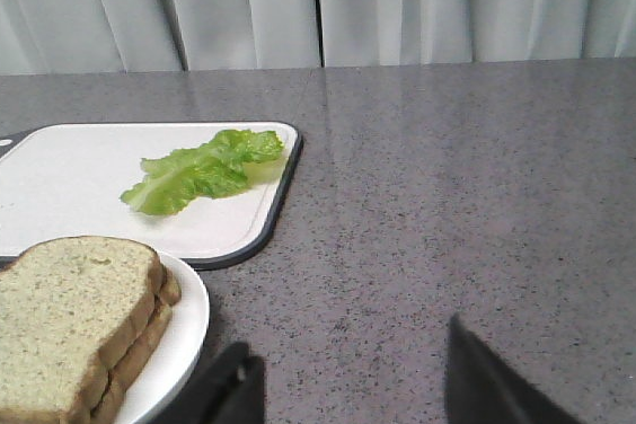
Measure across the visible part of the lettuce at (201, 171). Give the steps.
Physical span: about 14.8 cm
Edge pixels: (123, 200), (281, 143)
Apparent span = sqrt((281 - 123)^2 + (200 - 143)^2) = 168 px
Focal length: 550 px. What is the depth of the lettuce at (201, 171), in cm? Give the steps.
Distance = focal length * physical span / apparent span = 550 * 14.8 / 168 = 48.5 cm
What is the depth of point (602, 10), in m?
0.692
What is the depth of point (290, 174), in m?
0.522
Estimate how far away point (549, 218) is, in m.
0.442
